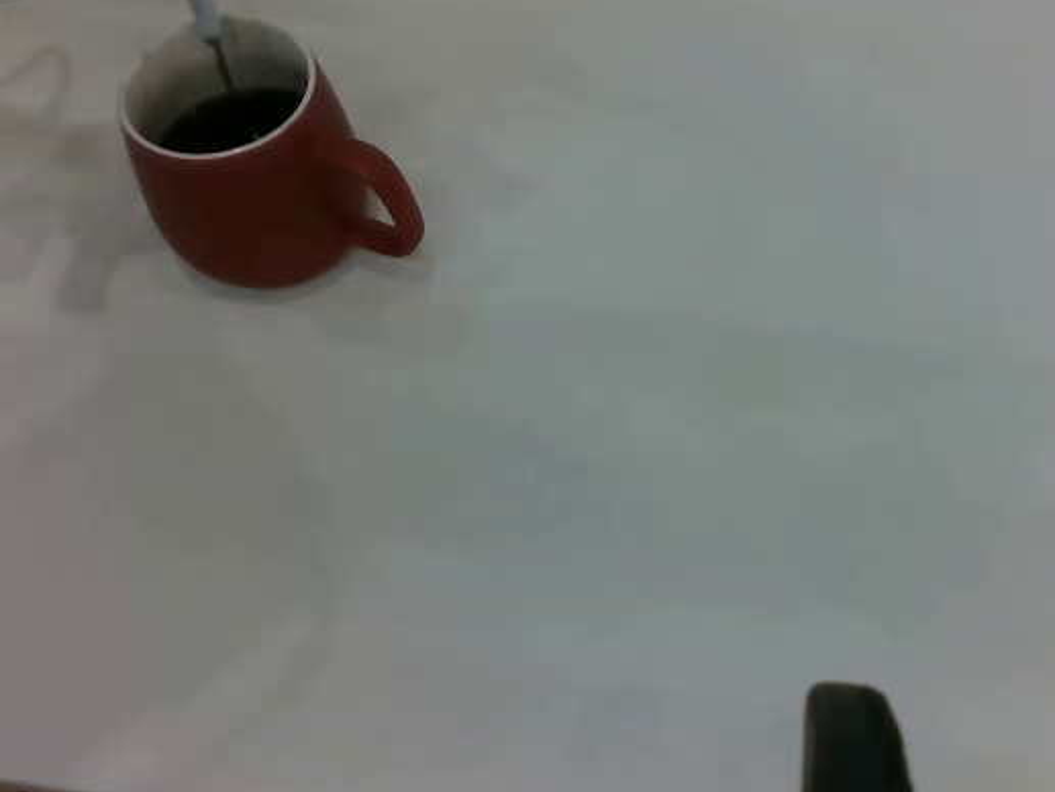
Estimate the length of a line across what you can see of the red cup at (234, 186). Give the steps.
Real span ~ 9.4 cm
Endpoints: (168, 238), (340, 106)
Apparent span = sqrt((340 - 168)**2 + (238 - 106)**2) = 217 px
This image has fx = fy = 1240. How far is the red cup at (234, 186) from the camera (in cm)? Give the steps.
Distance = focal length * real span / apparent span = 1240 * 9.4 / 217 = 53.7 cm
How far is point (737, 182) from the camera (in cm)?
60.0
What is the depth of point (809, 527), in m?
0.509
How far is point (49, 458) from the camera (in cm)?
52.3
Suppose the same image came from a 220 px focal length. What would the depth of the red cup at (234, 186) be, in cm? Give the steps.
Distance = focal length * real span / apparent span = 220 * 9.4 / 217 = 9.5 cm
